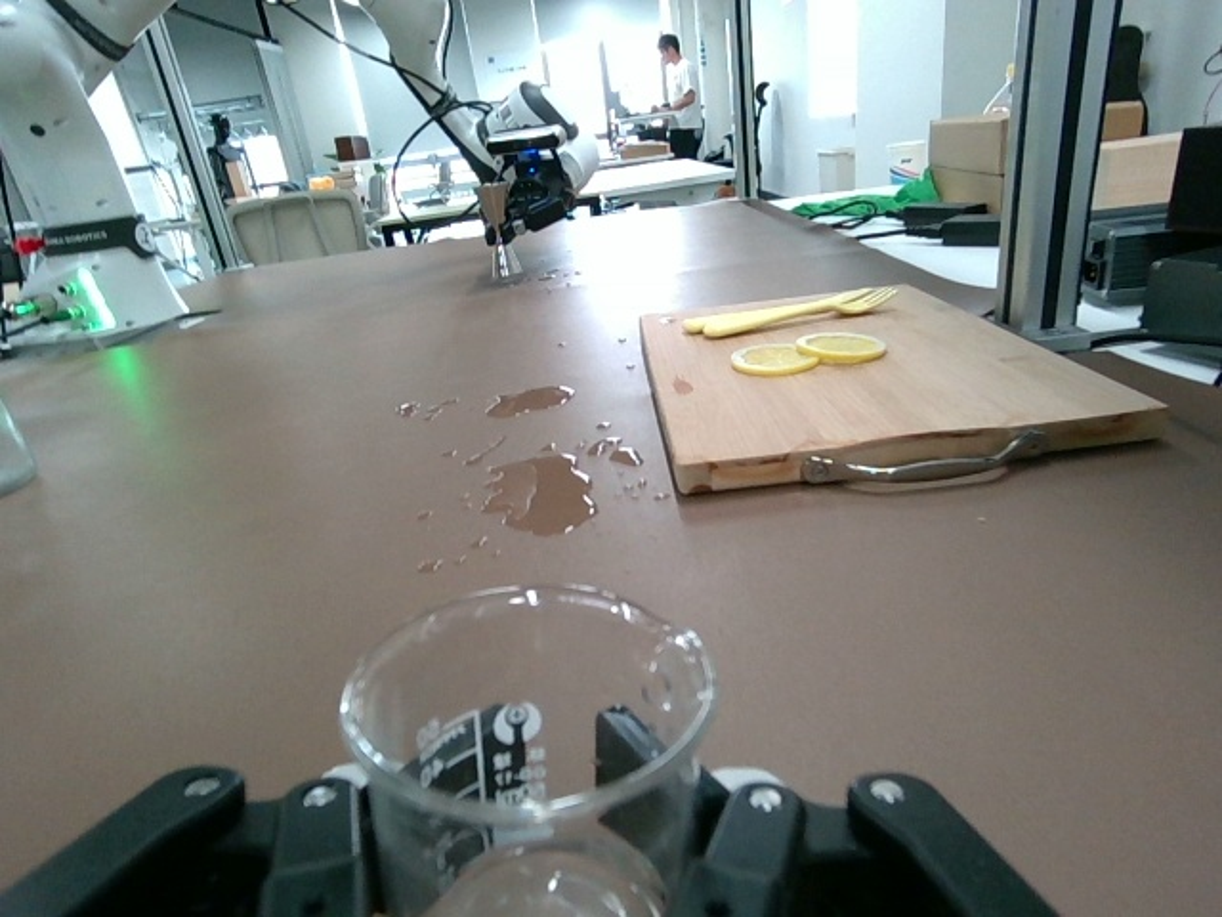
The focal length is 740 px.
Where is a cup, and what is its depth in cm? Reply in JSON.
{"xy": [485, 715], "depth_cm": 14.1}
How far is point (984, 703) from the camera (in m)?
0.219
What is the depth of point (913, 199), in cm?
118.9
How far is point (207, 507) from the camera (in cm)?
43.0
